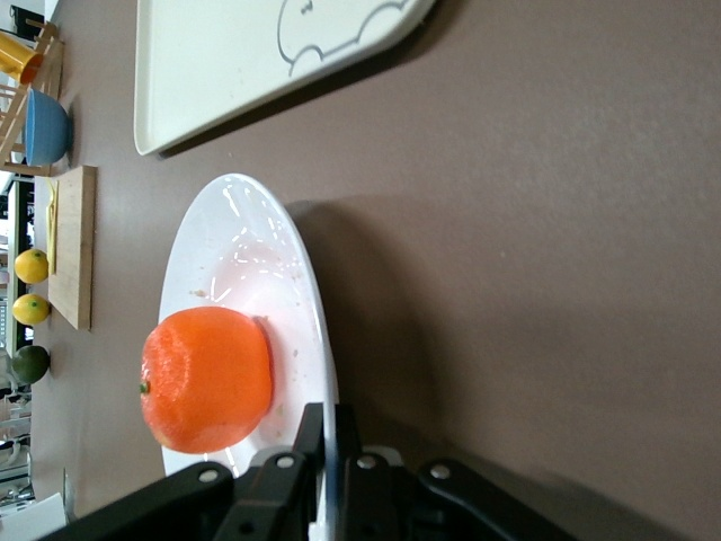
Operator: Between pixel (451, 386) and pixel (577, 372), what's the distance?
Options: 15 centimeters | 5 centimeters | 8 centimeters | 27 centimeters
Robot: 5 centimeters
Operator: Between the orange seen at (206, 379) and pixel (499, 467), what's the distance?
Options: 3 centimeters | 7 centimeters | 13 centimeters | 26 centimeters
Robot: 13 centimeters
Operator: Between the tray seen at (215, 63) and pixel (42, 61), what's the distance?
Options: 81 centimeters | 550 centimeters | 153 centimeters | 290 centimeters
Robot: 81 centimeters
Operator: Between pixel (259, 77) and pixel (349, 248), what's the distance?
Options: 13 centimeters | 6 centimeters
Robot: 13 centimeters
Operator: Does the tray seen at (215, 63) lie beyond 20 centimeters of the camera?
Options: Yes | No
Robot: Yes
